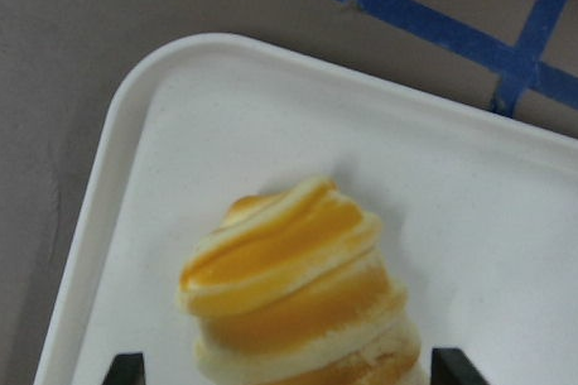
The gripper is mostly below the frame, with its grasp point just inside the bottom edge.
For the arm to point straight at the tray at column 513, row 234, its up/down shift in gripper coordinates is 2.8 cm up.
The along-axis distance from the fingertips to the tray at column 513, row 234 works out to 4.6 cm.
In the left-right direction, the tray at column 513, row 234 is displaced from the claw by 8.2 cm right.
